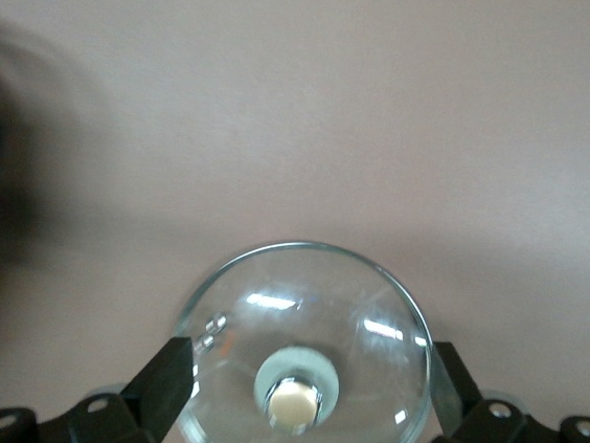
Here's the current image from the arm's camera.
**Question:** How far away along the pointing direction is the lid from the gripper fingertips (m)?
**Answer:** about 0.203 m

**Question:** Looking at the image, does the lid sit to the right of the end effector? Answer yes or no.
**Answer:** no

